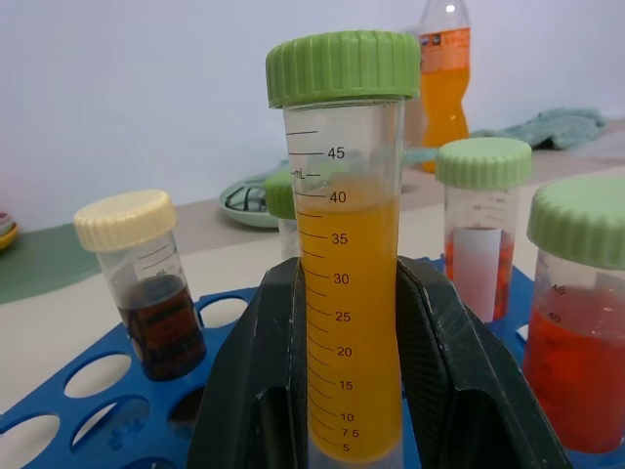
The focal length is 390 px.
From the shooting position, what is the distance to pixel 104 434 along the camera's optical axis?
14.8 centimetres

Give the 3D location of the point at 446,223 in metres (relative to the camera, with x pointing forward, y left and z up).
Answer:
(0.167, -0.058, 0.005)

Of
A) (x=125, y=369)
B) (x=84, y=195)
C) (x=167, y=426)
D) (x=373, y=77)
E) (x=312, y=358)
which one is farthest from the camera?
(x=84, y=195)

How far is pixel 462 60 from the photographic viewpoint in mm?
466

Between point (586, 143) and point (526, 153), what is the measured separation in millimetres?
509

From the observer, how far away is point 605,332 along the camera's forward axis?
103 mm

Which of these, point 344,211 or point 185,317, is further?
point 185,317

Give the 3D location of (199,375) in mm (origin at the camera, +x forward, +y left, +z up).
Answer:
(163, 48, -59)

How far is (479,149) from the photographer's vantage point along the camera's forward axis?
15.7cm

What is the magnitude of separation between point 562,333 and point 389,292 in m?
0.059

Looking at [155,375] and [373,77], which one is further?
[155,375]

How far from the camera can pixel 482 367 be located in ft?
0.199

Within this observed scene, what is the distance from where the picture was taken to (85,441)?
5.70 inches

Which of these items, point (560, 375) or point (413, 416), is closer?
point (413, 416)

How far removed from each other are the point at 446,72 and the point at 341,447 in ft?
1.551

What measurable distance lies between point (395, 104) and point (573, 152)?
1.830ft

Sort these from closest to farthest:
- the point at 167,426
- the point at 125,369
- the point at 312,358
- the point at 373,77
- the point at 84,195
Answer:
the point at 373,77 < the point at 312,358 < the point at 167,426 < the point at 125,369 < the point at 84,195

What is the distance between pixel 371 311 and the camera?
91 mm

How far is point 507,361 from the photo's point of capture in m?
0.062

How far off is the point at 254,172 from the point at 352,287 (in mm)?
479

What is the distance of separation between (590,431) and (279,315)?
11.0cm

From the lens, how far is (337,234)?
8.6 centimetres

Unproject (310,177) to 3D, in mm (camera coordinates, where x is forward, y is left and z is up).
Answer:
(86, 1, 13)
